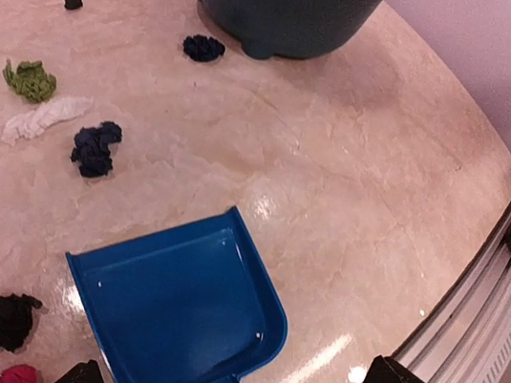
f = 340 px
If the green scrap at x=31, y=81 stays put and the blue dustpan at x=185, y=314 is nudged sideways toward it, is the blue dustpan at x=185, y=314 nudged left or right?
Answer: left
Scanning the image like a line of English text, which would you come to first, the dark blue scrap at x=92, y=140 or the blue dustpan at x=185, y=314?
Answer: the dark blue scrap
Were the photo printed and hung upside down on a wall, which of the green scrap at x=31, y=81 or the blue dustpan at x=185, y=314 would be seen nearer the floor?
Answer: the green scrap
